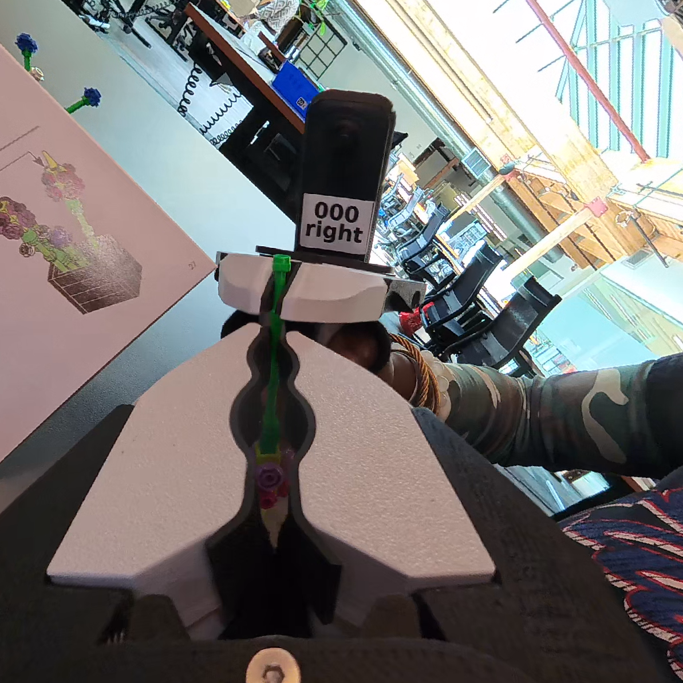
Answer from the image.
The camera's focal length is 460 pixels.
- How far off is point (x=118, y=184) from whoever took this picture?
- 16.0cm
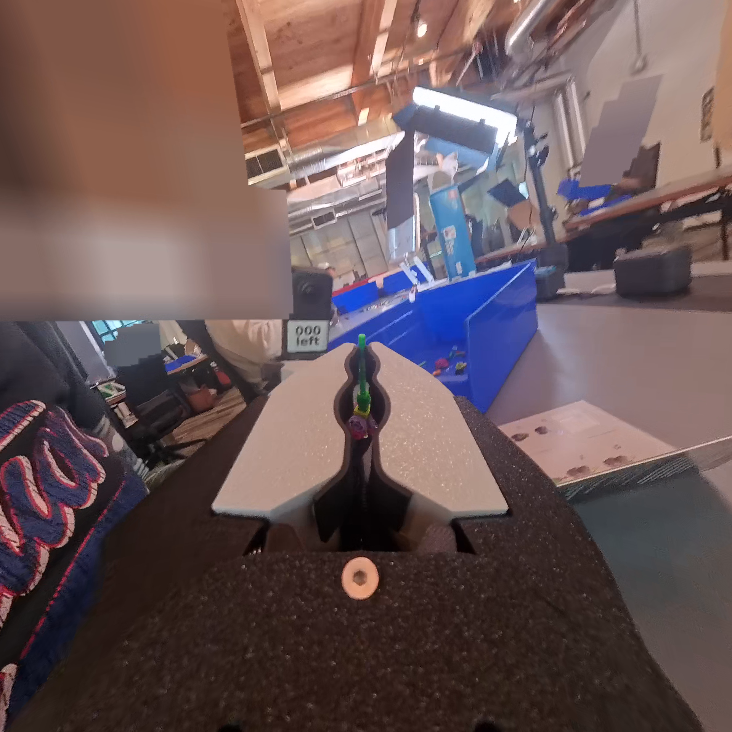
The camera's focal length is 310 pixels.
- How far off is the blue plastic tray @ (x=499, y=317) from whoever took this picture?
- 32.6cm
